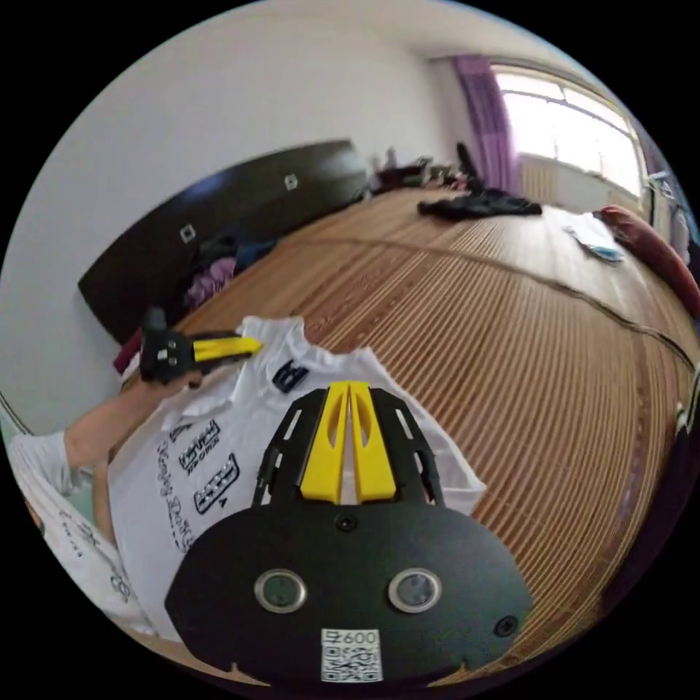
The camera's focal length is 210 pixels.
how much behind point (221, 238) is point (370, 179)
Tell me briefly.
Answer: Approximately 31.7 inches.
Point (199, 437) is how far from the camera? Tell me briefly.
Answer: 12.1 inches.
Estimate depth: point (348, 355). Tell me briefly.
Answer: 12.7 inches.
